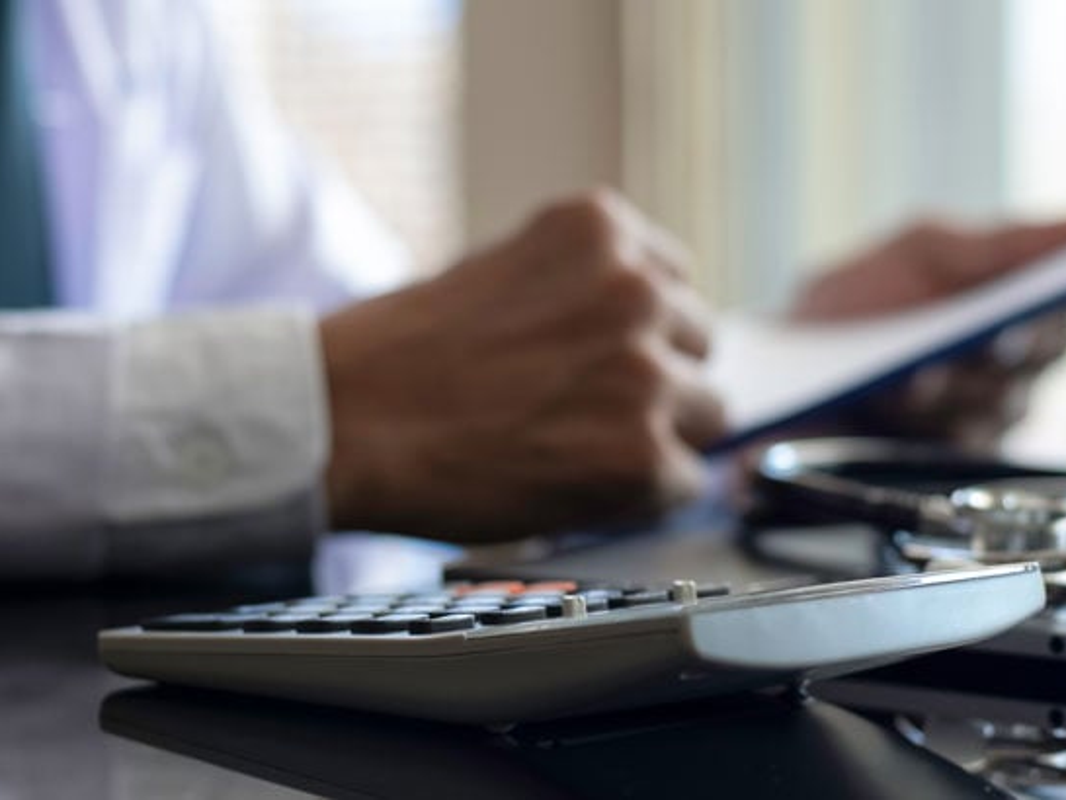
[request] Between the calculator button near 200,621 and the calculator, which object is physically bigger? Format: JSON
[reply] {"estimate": "calculator"}
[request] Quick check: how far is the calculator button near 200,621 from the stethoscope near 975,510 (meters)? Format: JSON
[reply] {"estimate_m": 0.181}
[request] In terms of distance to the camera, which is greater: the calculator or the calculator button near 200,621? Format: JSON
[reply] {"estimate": "calculator button"}
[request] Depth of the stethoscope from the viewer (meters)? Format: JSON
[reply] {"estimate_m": 0.649}
